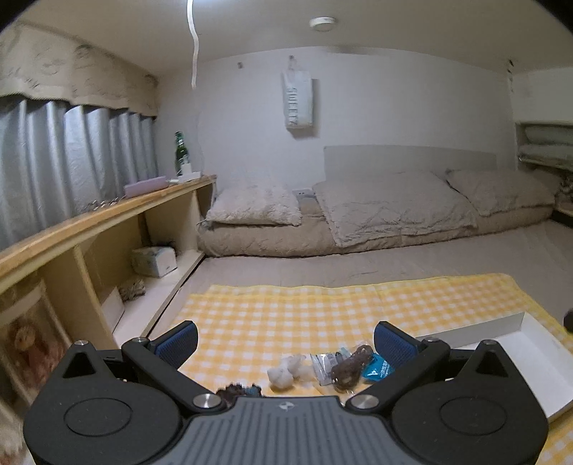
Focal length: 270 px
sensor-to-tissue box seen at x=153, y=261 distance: 81.2 centimetres
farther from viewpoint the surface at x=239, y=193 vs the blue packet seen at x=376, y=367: the surface at x=239, y=193
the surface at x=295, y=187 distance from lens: 133.4 centimetres
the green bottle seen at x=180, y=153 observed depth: 118.2 centimetres
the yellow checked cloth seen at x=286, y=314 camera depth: 65.8 centimetres
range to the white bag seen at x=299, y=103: 108.3 centimetres
